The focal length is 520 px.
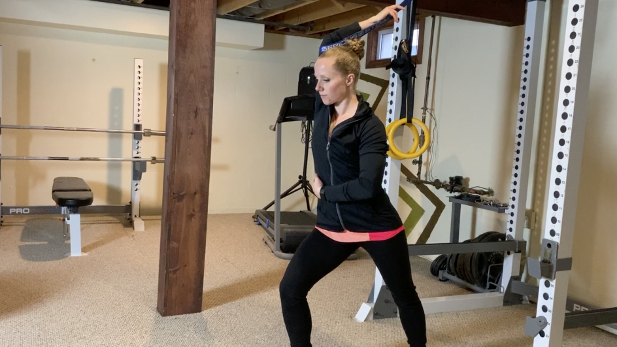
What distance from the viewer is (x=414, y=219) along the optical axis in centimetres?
452

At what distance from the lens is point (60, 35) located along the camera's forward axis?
4998 mm

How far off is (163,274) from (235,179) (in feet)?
10.5

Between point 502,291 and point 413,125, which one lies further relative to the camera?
point 502,291

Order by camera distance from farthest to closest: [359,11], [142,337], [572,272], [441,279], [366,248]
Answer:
[359,11] → [441,279] → [572,272] → [142,337] → [366,248]

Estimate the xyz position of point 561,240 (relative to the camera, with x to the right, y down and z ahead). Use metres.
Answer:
(0.93, 0.25, 1.93)

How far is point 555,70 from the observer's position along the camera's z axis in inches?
130

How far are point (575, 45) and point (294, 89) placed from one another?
4414 mm

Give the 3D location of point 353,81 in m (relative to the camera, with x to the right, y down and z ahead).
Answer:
(0.16, -0.33, 1.86)

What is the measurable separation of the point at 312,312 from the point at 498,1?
7.54 feet

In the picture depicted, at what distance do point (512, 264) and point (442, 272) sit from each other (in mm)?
593

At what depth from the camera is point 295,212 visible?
5142 mm

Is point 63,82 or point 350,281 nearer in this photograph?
point 350,281

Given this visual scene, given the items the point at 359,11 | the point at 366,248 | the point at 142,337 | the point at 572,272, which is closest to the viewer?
the point at 366,248

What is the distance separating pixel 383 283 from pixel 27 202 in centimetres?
390

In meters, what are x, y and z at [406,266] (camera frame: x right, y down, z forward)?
(0.36, 0.35, 1.93)

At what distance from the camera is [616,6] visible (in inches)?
115

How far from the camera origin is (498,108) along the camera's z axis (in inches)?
146

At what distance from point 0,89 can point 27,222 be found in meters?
1.26

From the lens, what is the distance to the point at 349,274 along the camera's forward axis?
382cm

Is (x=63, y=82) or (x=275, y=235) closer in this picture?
(x=275, y=235)

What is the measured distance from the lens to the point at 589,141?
10.1 ft

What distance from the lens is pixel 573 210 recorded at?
6.40 ft
